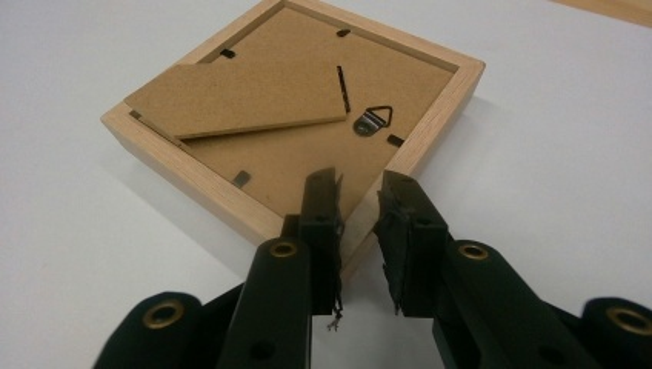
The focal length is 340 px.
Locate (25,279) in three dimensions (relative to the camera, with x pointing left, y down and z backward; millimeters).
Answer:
(122, 39, -135)

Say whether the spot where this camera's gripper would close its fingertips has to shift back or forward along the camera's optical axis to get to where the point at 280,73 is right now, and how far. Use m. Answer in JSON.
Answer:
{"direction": "forward", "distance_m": 0.031}

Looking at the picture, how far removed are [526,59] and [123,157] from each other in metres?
0.23

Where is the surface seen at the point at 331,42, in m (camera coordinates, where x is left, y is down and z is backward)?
(-0.003, -0.072, -0.168)

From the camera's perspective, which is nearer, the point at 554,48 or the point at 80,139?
the point at 80,139

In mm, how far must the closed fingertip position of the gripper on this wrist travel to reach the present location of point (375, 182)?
13

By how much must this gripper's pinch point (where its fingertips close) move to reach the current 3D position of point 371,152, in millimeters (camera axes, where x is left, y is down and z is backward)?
(-7, -17, -5)

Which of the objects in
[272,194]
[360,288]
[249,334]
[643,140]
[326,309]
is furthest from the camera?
[643,140]

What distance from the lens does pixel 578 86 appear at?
18.1 cm

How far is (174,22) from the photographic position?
0.23m

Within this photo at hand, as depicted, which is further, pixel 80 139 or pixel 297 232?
pixel 80 139

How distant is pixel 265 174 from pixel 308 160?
16 millimetres

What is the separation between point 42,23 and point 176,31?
100mm

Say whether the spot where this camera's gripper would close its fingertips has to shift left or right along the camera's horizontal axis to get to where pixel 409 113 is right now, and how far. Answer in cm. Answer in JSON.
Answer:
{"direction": "right", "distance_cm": 2.5}

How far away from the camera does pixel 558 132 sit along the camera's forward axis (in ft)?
0.54

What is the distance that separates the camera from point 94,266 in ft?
0.45

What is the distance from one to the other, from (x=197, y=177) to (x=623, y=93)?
218 mm

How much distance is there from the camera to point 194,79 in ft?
0.45

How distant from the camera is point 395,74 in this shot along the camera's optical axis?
0.15 meters

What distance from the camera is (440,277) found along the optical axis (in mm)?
74

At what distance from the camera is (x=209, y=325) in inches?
2.44

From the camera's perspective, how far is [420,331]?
0.12m

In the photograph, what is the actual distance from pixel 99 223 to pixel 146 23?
0.15 meters

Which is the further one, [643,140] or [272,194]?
[643,140]

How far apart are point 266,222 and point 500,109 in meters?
0.14

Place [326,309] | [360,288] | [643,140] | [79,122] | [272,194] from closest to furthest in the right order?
[326,309] → [272,194] → [360,288] → [643,140] → [79,122]

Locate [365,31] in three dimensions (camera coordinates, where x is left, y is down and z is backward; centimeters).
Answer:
(-2.0, -7.7, -16.7)
